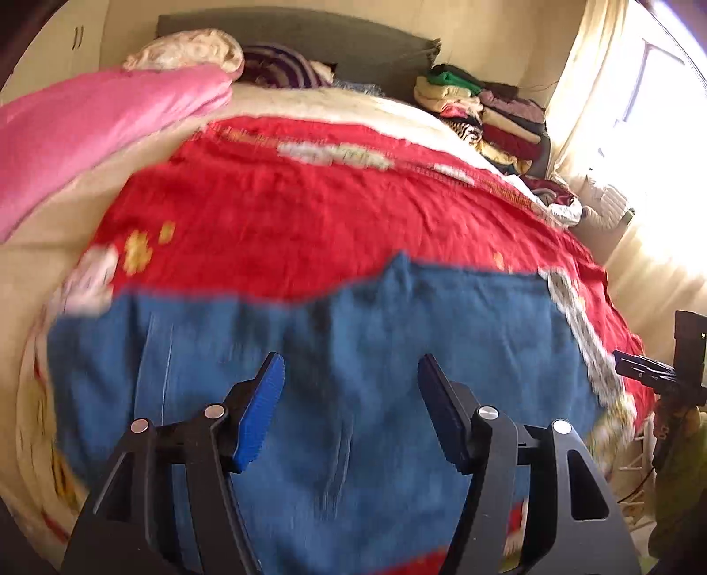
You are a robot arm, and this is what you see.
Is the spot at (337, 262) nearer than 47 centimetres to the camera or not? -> Yes.
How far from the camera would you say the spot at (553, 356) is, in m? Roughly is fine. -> 0.21 metres.
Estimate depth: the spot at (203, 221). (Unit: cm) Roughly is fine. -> 22 centimetres.
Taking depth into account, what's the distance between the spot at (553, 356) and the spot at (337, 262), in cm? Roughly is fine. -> 23 centimetres.
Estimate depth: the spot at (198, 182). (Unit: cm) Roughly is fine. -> 23 centimetres.
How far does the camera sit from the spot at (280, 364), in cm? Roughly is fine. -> 11 centimetres.
